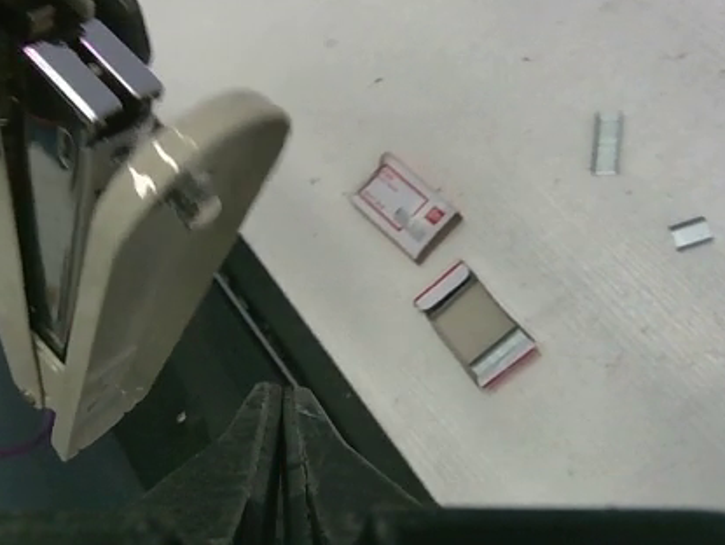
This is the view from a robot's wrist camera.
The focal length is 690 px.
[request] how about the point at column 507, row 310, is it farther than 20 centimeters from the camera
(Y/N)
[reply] Y
